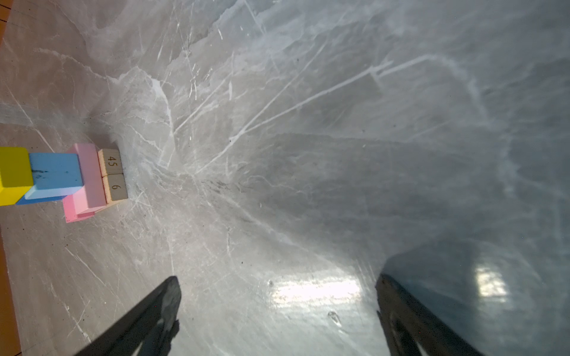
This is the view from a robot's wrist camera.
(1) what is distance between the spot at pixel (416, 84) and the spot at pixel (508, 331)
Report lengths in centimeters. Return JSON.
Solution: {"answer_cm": 9.8}
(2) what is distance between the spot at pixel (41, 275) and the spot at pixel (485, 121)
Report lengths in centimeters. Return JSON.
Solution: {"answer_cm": 62.1}
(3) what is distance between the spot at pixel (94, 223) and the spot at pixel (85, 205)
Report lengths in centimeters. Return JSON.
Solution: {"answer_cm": 8.4}
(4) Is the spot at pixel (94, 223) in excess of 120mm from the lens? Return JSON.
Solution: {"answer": true}
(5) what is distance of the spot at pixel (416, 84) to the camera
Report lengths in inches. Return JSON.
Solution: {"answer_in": 3.4}
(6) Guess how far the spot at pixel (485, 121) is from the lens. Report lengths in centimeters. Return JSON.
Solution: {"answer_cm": 7.7}
